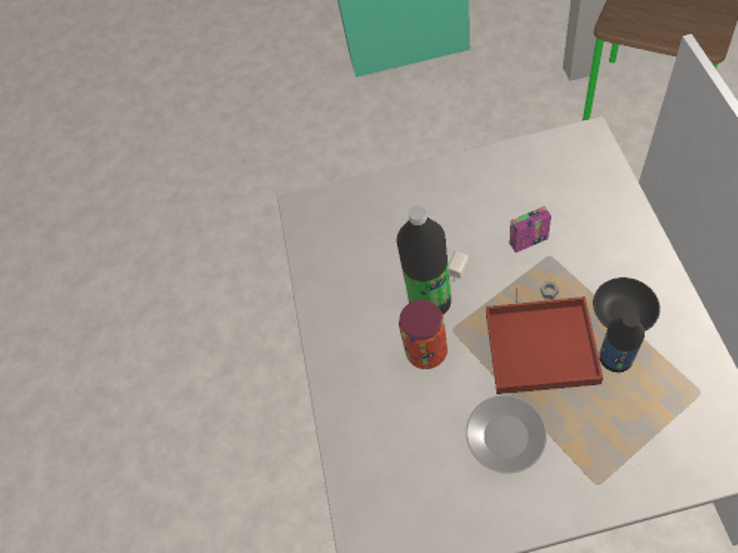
How far would I have to move to get from pixel (x=310, y=506) to the bowl seen at (x=624, y=300) in a straight line (m)?
1.21 m
depth from camera for the bowl seen at (x=624, y=300)
Measure in m.
1.35 m
i need the depth for the jar seen at (x=423, y=334)
Measure in m.
1.22 m
